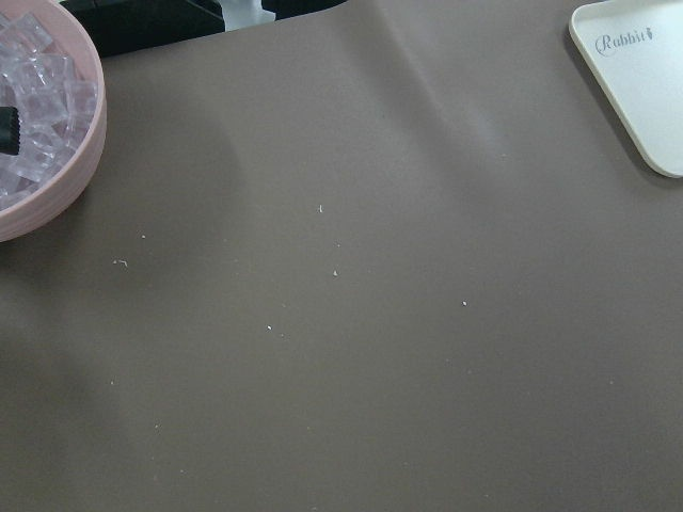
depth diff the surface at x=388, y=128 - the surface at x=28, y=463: 14 cm.
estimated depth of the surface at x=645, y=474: 40 cm.
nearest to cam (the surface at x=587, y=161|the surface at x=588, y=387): The surface at x=588, y=387.
